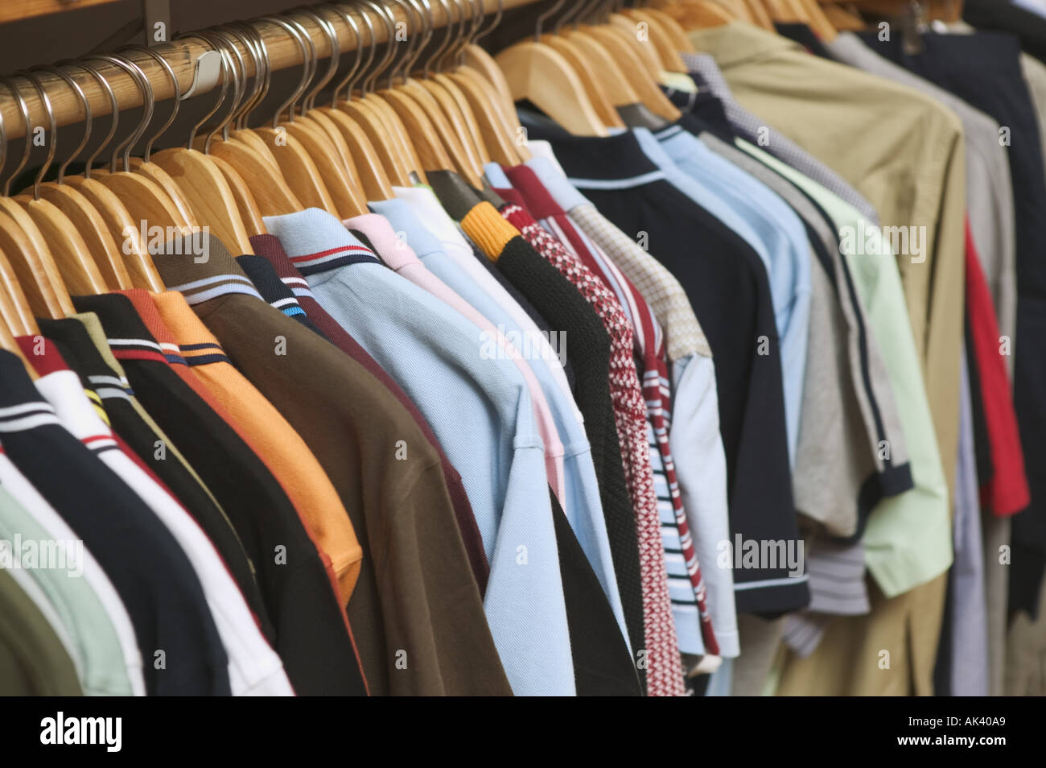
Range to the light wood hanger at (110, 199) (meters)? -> 1.26 metres.
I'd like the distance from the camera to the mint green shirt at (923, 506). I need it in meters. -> 1.73 metres.
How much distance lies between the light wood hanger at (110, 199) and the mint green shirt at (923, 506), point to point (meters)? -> 0.95 metres.
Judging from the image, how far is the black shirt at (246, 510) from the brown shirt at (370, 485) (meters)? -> 0.10 metres.
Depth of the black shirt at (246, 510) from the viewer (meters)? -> 1.14 metres.
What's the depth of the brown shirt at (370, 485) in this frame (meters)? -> 1.19 metres.
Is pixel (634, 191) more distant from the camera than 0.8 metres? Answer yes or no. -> Yes.
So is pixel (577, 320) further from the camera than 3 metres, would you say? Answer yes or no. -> No.
